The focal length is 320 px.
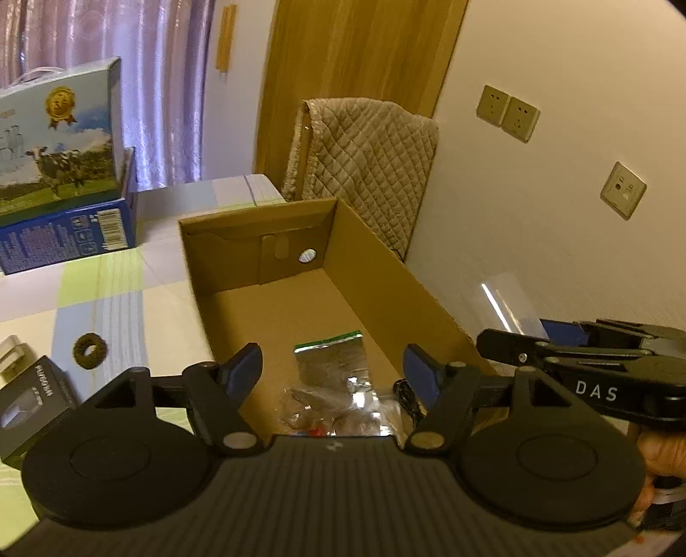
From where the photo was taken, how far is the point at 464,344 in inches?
11.14

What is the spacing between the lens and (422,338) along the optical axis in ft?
1.105

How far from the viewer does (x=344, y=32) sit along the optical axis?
1.783 ft

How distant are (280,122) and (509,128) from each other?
1.756 ft

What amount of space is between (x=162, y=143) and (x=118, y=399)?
145.7 centimetres

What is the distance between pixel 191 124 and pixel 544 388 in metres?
1.496

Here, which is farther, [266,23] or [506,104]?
[506,104]

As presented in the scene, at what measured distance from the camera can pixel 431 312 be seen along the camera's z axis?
0.316 m

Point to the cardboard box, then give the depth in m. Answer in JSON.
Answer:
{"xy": [386, 274], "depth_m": 0.370}

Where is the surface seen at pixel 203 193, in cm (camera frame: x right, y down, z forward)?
(-26.7, -15.9, 60.0)

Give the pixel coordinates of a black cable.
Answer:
(405,396)

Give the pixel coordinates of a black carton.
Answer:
[30,407]

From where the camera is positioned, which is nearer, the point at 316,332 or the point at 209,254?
the point at 209,254

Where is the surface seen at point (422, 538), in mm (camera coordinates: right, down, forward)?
(13, 41, 35)

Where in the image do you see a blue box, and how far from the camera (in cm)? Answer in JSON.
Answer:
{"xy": [64, 236], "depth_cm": 36.5}

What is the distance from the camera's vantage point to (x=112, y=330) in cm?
34.0

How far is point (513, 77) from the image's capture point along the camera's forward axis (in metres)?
0.572

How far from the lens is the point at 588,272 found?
0.539 meters

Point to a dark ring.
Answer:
(90, 350)

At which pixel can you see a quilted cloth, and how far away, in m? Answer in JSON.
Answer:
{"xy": [365, 172], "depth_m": 0.760}

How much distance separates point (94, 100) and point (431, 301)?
474 mm

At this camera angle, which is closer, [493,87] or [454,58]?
[493,87]

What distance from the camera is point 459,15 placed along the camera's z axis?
0.600 meters
